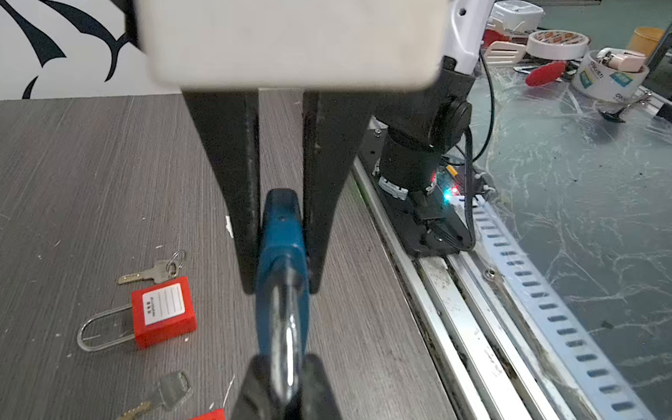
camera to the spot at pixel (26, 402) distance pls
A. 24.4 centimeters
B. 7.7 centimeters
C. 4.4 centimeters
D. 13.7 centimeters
A
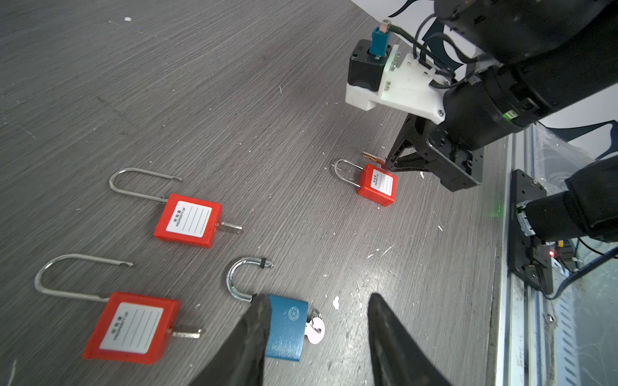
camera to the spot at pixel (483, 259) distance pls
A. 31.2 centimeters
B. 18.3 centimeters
A
